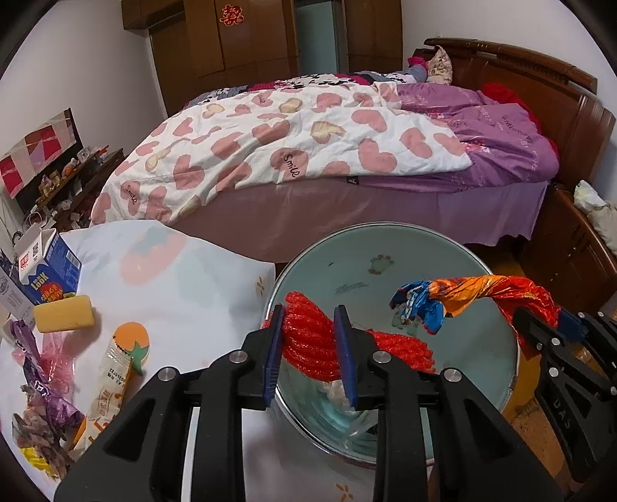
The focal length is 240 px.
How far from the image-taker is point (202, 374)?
0.069 meters

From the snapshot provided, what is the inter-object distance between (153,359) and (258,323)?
9.3cm

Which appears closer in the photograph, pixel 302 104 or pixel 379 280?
pixel 379 280

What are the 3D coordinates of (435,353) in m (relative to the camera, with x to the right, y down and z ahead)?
(0.174, 0.138, 0.273)

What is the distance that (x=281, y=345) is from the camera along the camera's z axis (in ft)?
0.328

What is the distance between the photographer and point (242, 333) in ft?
0.537

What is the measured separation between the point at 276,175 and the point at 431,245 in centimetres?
49.1

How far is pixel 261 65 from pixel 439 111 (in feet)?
8.122

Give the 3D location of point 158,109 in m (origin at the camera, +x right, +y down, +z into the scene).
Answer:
(-2.477, -2.375, 2.788)

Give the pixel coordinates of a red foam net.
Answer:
(309, 339)

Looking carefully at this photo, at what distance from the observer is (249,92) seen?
95.0 centimetres

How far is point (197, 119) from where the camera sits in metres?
0.851

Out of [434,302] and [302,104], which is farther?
[302,104]

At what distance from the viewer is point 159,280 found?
189 mm

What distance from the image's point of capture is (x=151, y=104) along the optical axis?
8.452 feet

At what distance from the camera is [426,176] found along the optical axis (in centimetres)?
60.2

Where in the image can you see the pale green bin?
(385, 267)

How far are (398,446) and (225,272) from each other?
0.658 ft

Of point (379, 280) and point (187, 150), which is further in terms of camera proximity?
point (187, 150)

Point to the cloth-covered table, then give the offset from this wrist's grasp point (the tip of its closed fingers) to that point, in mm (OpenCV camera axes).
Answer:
(199, 277), offset (-96, -14, 63)

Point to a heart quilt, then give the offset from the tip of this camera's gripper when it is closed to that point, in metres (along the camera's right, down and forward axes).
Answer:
(285,143), offset (-0.066, -0.348, 0.495)
